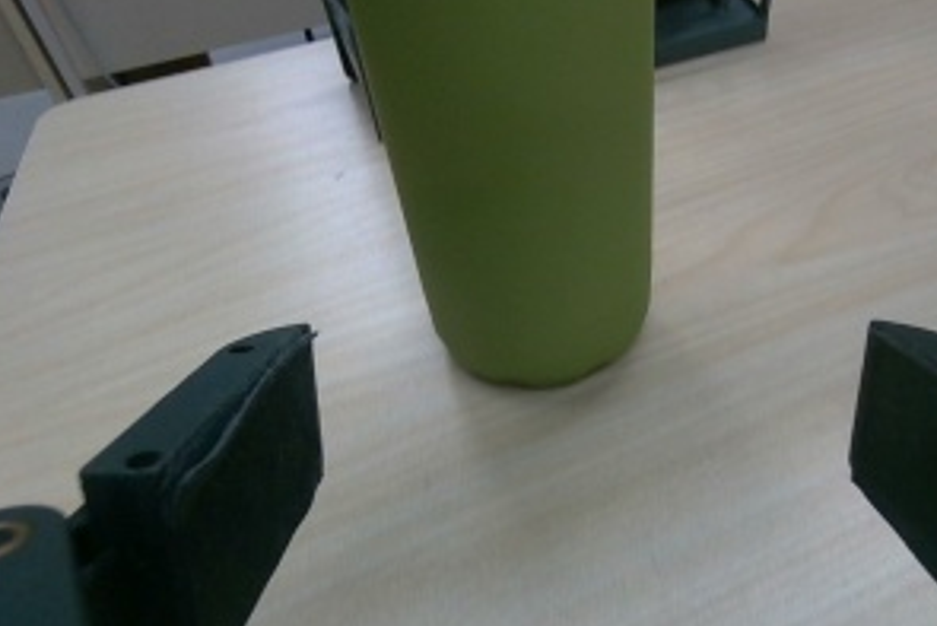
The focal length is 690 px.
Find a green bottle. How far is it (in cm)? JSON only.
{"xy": [503, 14], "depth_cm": 13.9}
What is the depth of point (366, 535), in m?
0.175
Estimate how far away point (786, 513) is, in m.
0.168
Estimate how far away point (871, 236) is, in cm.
24.9
